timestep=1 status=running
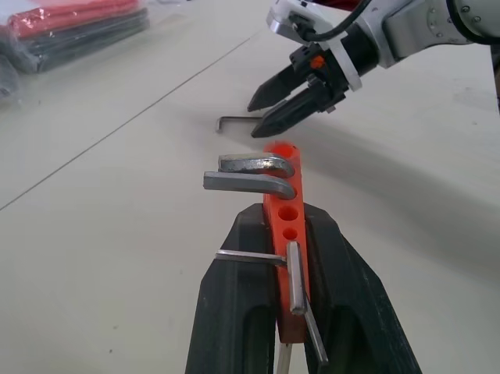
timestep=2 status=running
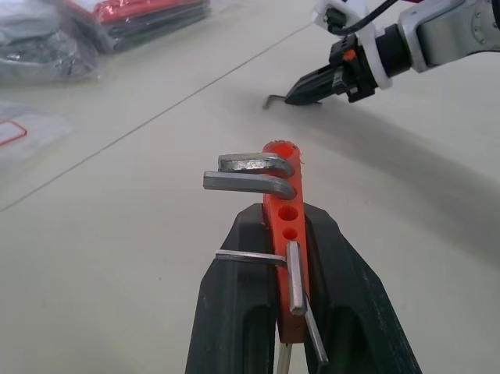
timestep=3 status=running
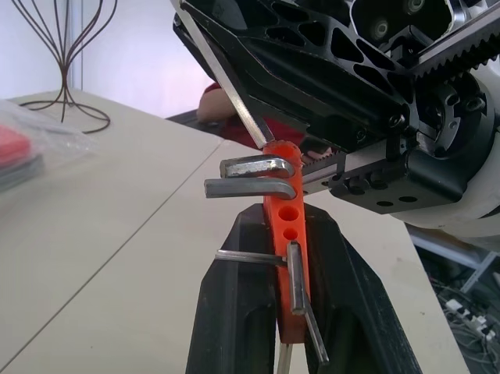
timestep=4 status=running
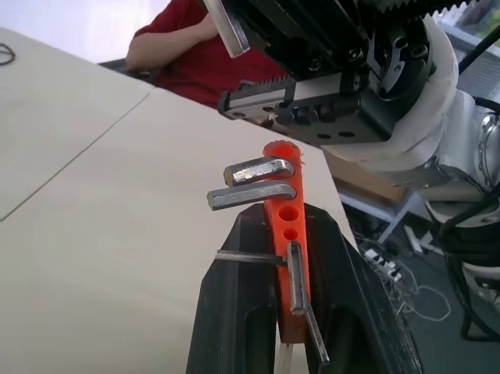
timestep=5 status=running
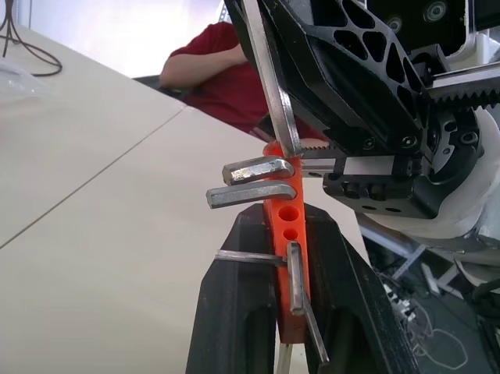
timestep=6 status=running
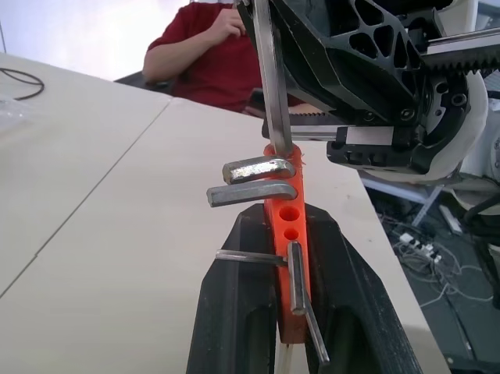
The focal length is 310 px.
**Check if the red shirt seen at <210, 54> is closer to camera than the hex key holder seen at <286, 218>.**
no

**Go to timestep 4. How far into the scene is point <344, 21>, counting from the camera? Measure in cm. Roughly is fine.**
around 9 cm

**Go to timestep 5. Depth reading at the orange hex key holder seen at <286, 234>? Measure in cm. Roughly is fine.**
around 7 cm

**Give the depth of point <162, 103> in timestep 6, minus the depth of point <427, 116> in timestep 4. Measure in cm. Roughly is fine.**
50 cm

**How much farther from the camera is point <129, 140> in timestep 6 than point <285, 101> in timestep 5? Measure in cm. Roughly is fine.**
40 cm

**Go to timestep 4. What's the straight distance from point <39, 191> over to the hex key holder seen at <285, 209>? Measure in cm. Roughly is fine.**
around 31 cm

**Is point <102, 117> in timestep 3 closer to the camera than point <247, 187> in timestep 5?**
no

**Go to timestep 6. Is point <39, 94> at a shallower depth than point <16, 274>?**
no

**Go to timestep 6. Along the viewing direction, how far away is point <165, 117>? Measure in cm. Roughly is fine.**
around 57 cm

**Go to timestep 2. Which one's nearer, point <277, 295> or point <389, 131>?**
point <277, 295>

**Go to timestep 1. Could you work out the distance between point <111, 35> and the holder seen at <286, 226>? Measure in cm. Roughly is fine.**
around 53 cm

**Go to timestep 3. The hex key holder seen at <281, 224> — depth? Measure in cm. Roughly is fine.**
around 7 cm

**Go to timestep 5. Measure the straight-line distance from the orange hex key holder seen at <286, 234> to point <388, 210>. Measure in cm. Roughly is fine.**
around 7 cm

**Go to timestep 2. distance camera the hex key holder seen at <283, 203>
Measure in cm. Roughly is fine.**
around 8 cm

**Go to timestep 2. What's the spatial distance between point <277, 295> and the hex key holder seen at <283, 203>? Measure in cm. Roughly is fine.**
around 2 cm

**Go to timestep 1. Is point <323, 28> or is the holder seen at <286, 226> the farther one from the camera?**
point <323, 28>

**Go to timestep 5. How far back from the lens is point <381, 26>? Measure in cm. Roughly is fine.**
around 7 cm

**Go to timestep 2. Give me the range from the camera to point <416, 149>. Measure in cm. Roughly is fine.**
around 33 cm

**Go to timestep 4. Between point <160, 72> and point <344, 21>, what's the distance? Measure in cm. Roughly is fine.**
around 90 cm

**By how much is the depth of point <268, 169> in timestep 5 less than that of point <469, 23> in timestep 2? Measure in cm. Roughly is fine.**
18 cm

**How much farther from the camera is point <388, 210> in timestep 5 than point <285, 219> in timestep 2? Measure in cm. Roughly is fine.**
4 cm

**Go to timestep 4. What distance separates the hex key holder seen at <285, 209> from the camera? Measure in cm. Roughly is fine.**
around 7 cm

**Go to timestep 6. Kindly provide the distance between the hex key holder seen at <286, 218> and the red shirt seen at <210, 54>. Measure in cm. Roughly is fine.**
around 92 cm

